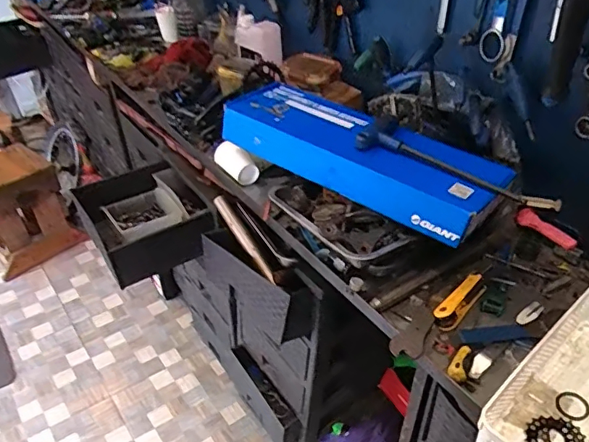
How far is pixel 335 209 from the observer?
0.870 meters

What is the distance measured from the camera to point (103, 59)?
5.418 feet

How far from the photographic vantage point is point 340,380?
129.2 centimetres

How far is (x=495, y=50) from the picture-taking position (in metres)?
0.937

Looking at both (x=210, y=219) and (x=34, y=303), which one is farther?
(x=34, y=303)

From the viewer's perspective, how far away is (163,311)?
1.971 m

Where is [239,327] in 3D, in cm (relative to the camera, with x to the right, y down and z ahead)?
(-15.2, 29.8, 142.6)

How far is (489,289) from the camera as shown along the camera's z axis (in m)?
0.843

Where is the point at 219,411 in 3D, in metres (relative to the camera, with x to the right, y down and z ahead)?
(-0.237, 0.606, 1.602)

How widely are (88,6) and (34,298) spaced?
1070 millimetres

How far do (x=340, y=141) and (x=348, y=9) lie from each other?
0.470m

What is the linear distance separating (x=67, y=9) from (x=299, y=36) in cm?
99.7

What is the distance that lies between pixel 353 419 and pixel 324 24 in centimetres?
99.7

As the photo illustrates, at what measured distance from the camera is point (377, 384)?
4.532 ft

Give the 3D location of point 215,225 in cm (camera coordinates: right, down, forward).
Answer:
(-18.1, 1.4, 121.5)

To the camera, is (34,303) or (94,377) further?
(34,303)

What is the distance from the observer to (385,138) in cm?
88.4

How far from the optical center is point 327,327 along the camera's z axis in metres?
1.127

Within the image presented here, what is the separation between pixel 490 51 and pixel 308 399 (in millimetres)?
852

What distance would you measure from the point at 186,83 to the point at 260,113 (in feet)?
1.716

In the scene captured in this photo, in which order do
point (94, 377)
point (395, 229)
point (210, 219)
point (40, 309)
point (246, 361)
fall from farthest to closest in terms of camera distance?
point (40, 309)
point (94, 377)
point (246, 361)
point (210, 219)
point (395, 229)

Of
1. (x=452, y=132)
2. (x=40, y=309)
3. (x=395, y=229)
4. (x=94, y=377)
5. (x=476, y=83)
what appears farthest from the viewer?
(x=40, y=309)
